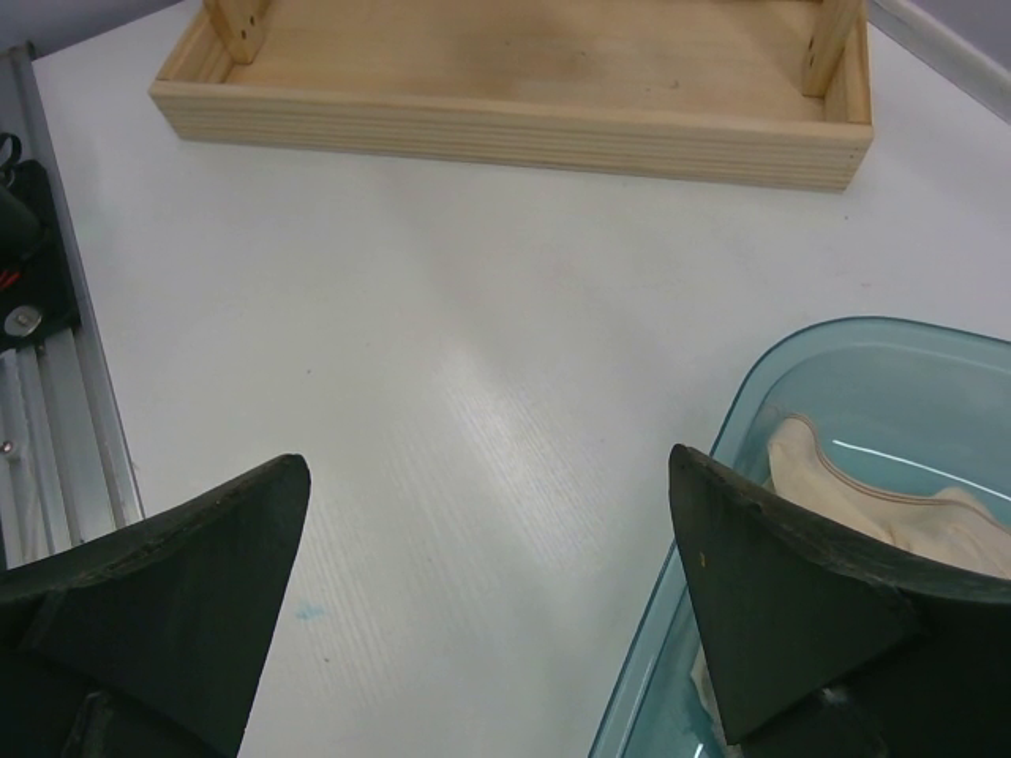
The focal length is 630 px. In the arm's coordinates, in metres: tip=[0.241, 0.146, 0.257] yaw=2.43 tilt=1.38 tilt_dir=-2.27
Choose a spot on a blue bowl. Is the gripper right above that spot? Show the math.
Blue bowl: pixel (907, 401)
Where the gripper would land: (530, 619)
Offset right in the picture ~ 0.212 m
Offset up in the picture ~ 0.100 m
Picture right, in the arm's axes = (cos(yaw), sin(yaw)) = (cos(2.43), sin(2.43)) = (-0.757, 0.653)
Picture up, in the arm's axes = (-sin(yaw), cos(yaw)) = (-0.653, -0.757)
Move = offset right * picture right + offset up * picture up = 0.212 * (-0.757, 0.653) + 0.100 * (-0.653, -0.757) = (-0.226, 0.063) m
New position = tip + move = (0.241, 0.146) + (-0.226, 0.063) = (0.015, 0.209) m
Length of the move = sqrt((-0.226)**2 + 0.063**2) = 0.235 m
Lined up (within 0.02 m)? 0.235 >= 0.02, so no
